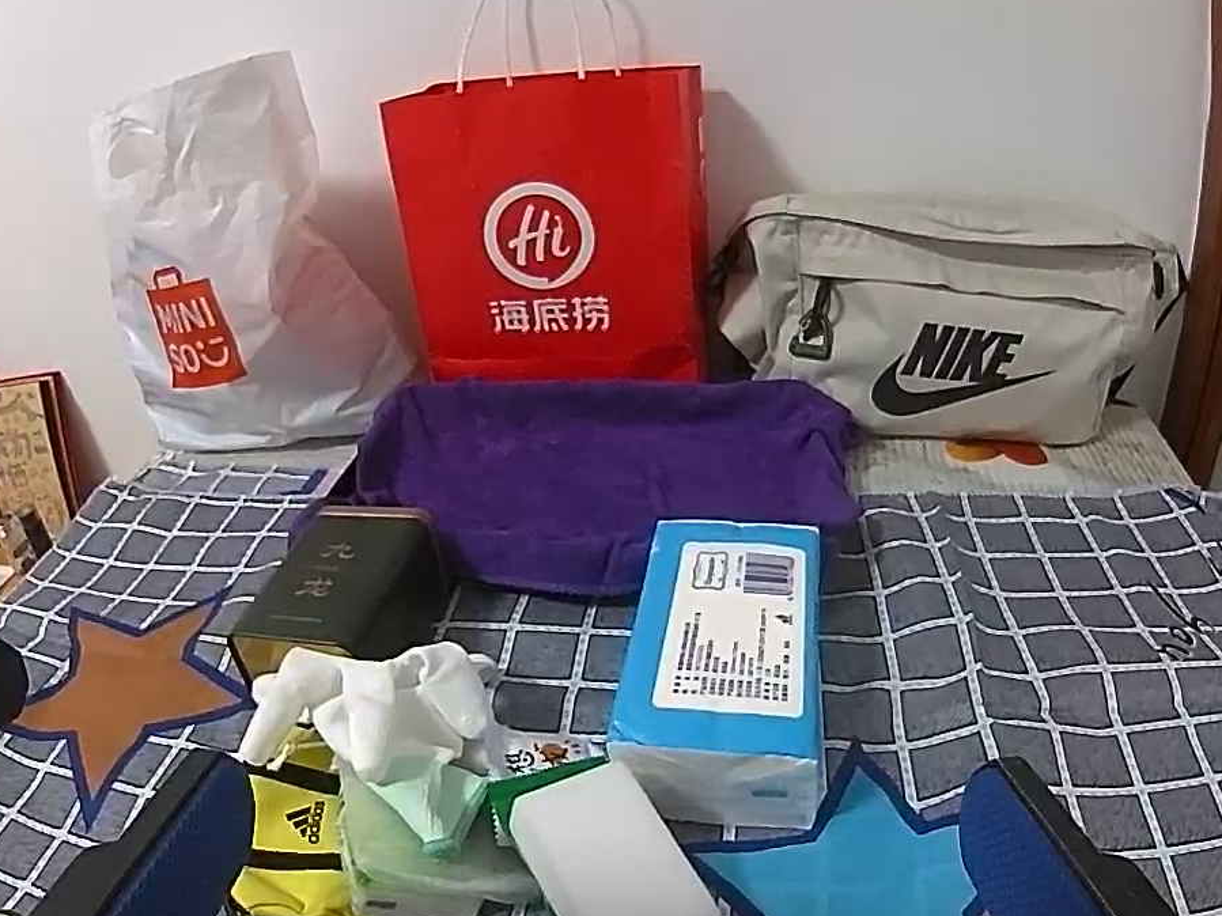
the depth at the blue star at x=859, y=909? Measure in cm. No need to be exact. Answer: 31cm
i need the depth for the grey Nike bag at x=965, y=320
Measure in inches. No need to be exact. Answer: 22in
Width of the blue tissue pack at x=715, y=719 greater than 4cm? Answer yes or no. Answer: Yes
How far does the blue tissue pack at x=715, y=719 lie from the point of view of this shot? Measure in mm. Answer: 341mm
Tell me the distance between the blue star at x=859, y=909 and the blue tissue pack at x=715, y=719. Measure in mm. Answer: 104mm
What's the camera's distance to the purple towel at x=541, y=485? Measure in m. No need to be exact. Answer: 0.60m
